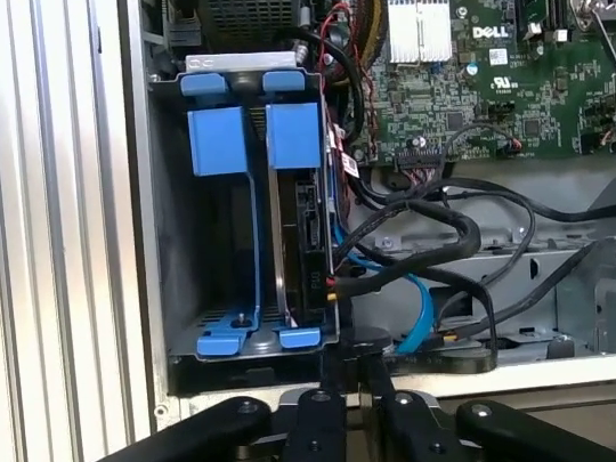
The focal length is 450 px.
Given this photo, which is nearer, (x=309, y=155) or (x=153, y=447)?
(x=153, y=447)

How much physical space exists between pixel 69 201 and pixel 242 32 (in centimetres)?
17.4

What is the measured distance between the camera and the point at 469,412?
0.096 metres

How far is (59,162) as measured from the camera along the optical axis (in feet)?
1.079

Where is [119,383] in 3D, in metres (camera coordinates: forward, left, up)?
(0.329, 0.137, -0.111)

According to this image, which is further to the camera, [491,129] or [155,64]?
[491,129]

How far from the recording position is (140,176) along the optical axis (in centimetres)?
16.9

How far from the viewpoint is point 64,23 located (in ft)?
1.082

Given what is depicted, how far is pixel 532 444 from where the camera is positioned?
0.274 feet

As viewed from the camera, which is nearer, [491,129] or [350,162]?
[350,162]

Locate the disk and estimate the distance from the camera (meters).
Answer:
[300,234], 0.188 meters

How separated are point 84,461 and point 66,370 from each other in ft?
0.222

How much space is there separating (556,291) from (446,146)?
12.3 cm

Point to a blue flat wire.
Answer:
(426, 311)

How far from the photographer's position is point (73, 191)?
33.0cm

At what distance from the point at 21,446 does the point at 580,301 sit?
37.9cm

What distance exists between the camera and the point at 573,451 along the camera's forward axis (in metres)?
0.081

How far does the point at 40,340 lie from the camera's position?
326mm

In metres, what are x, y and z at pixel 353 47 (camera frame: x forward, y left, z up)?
(0.264, -0.026, 0.108)
